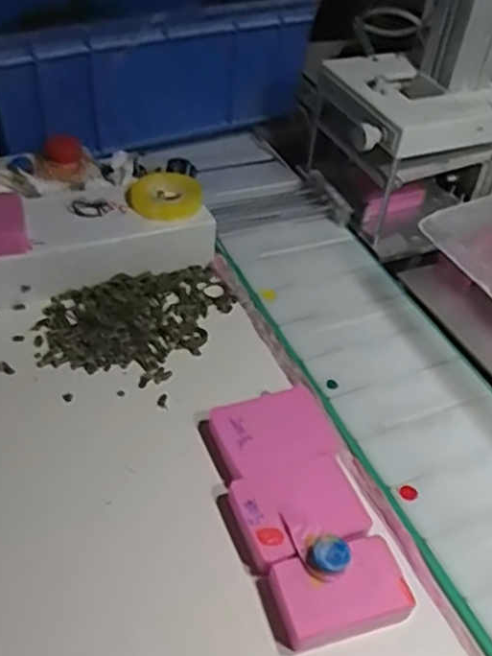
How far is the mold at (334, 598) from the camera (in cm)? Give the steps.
Edges: (271, 611), (401, 571)
Real size ≈ 7.2 cm
Size in the image = √((401 - 271)² + (611 - 571)²) = 136 px
Focal length ≈ 660 px
Depth = focal length · real size / size in the image = 660 · 7.2 / 136 = 34.9 cm
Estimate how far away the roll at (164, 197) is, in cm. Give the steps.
Edges: (125, 196), (203, 196)
Real size ≈ 6.2 cm
Size in the image = 203 - 125 = 78 px
Depth = focal length · real size / size in the image = 660 · 6.2 / 78 = 52.5 cm
